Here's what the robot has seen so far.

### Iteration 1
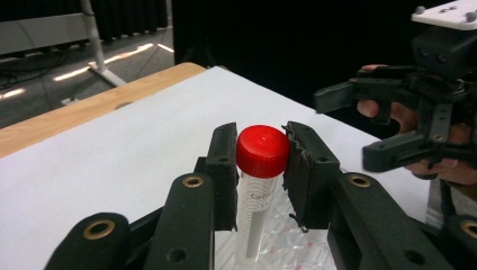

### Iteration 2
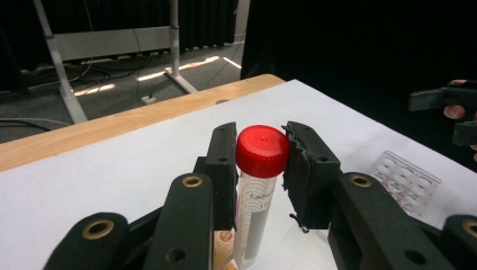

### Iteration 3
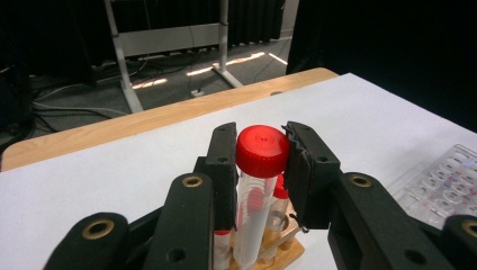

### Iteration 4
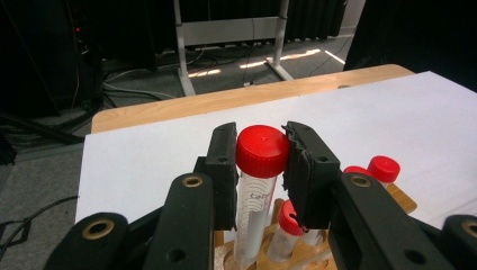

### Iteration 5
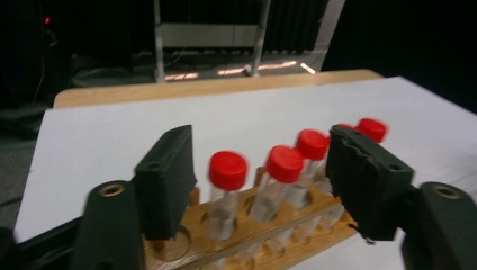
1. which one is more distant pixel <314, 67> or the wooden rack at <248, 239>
It's pixel <314, 67>.
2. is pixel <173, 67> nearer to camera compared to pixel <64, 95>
No
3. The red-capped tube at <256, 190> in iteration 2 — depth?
The red-capped tube at <256, 190> in iteration 2 sits about 0.098 metres away.
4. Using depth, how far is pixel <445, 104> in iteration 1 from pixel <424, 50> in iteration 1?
The distance is about 0.051 metres.
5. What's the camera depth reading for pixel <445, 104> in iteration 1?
Looks like 0.186 metres.
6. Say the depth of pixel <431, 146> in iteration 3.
0.462 metres.
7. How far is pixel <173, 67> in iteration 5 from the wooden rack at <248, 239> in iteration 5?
Best guess: 1.955 metres.
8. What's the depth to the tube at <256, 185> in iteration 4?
The camera is 0.095 metres from the tube at <256, 185> in iteration 4.
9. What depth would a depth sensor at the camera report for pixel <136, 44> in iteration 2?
Roughly 1.632 metres.
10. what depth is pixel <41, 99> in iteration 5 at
About 1.319 metres from the camera.
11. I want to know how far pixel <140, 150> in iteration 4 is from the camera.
Depth: 0.370 metres.
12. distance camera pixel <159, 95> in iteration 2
It's 1.705 metres away.
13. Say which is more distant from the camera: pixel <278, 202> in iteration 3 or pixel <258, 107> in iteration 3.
pixel <258, 107> in iteration 3
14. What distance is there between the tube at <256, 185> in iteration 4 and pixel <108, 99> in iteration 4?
About 1.738 metres.
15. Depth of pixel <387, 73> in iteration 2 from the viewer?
Around 1.004 metres.
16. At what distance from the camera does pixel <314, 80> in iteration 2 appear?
About 1.352 metres from the camera.
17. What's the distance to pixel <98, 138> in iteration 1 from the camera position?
Around 0.378 metres.
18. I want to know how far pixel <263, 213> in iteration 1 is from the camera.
0.113 metres, roughly.
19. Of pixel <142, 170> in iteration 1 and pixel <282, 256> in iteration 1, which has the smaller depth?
Going with pixel <282, 256> in iteration 1.
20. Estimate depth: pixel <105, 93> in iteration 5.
Roughly 0.438 metres.
